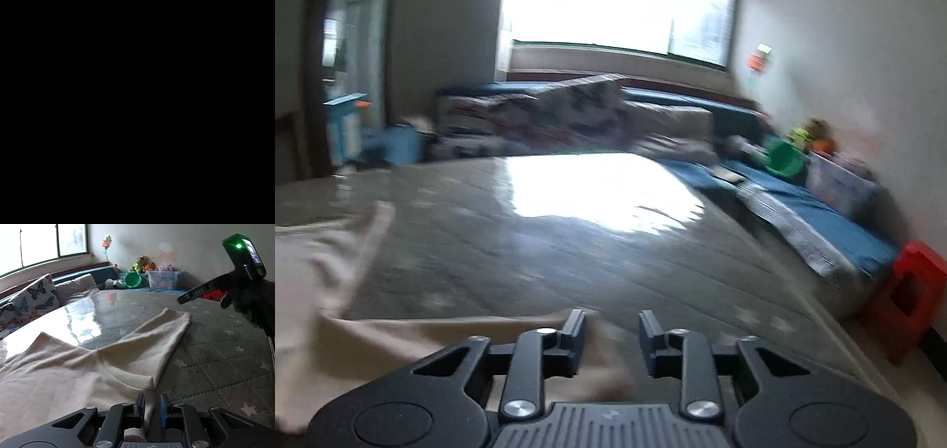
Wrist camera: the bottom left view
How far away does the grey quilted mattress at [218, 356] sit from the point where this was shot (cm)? about 25.2 cm
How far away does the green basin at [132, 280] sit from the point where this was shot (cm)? about 222.7 cm
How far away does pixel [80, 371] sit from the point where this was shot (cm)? about 23.8 cm
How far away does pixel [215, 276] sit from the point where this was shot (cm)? about 176.9 cm
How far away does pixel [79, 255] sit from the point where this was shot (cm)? about 266.7 cm
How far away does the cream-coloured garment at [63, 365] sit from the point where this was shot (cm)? about 25.6 cm
